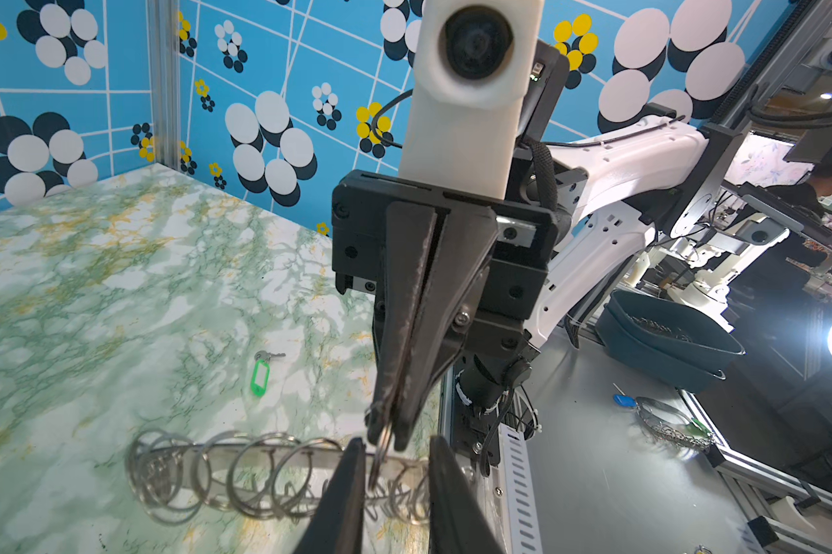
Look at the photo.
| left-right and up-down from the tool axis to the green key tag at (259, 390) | 16.5 cm left / 22.6 cm down |
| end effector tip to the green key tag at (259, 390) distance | 36.9 cm |
